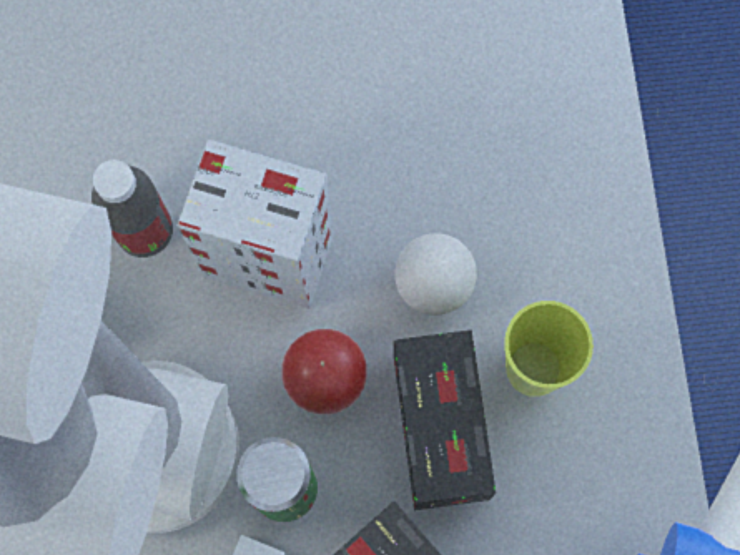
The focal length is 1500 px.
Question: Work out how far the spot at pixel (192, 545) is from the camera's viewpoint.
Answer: approx. 1.211 m

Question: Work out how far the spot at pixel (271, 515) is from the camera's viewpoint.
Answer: approx. 1.141 m

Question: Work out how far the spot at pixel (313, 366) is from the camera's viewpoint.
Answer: approx. 1.178 m

